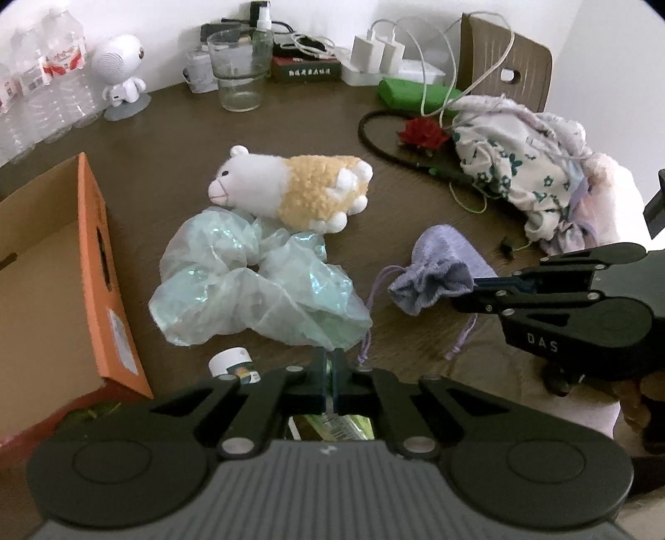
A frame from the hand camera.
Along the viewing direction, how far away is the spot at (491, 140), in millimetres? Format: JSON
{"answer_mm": 313}
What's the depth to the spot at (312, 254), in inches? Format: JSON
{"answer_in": 8.3}
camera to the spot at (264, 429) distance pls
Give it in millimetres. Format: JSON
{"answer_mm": 65}
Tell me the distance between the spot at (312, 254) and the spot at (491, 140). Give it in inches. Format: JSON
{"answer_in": 10.8}
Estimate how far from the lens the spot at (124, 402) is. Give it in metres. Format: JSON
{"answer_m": 0.149}
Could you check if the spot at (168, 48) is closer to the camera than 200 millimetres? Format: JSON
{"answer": false}
